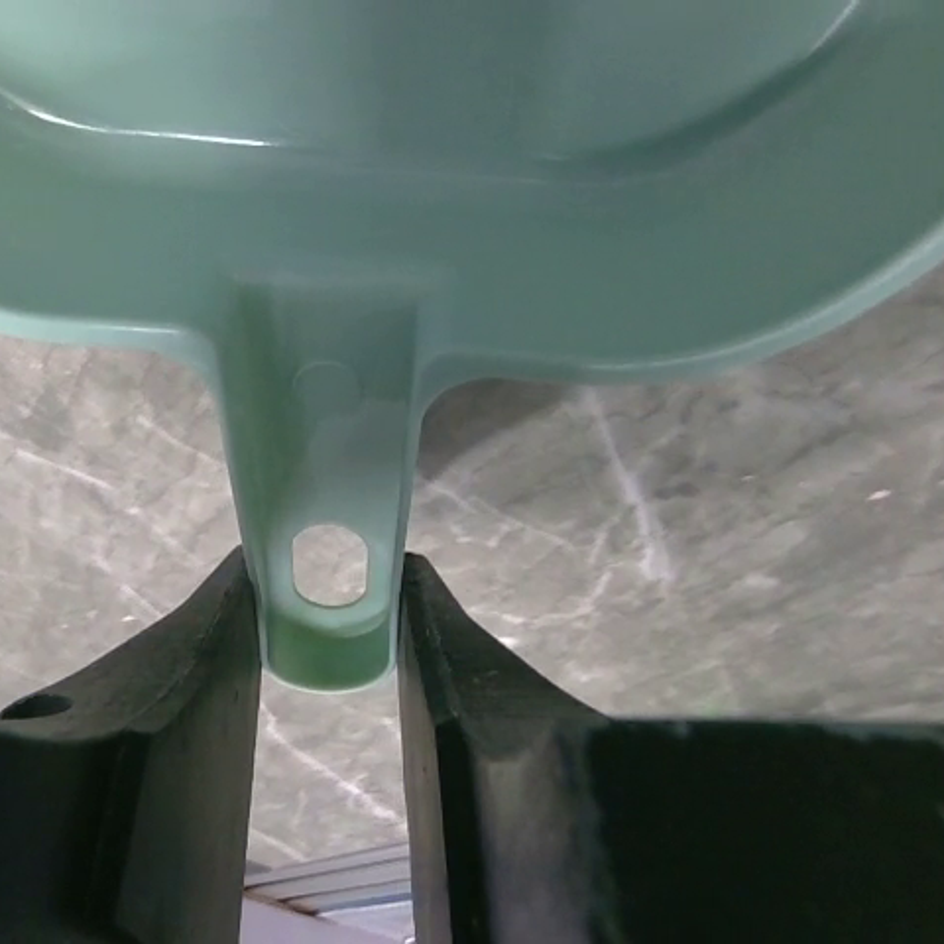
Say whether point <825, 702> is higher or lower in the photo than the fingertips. In the photo, point <825, 702> appears lower than the fingertips.
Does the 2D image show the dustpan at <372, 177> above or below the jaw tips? In the 2D image, the dustpan at <372, 177> is above the jaw tips.
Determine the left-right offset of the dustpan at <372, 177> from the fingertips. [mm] Close to 6 millimeters to the right.
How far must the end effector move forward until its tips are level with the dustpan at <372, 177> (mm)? It's 19 millimeters.
